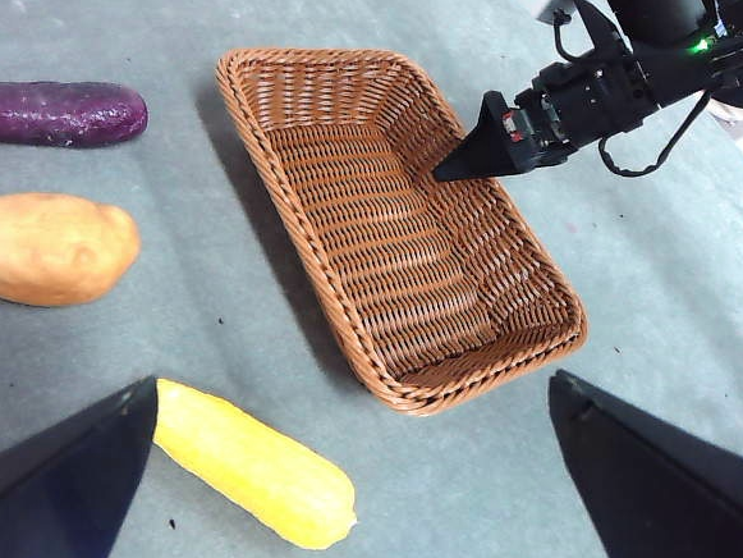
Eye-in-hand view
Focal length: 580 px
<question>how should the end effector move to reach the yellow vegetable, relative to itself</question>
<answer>You'd move 5 cm left, 12 cm down and 14 cm forward.</answer>
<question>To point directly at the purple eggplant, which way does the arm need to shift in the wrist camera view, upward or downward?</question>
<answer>Shift up.</answer>
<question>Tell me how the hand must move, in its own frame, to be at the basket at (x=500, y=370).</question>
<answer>The TCP reaches the basket at (x=500, y=370) after a tool-frame translation of 9 cm right, 11 cm down and 22 cm forward.</answer>
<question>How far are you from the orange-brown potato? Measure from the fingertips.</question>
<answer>Looks like 24 cm.</answer>
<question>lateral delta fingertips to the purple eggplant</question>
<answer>I'd say 20 cm left.</answer>
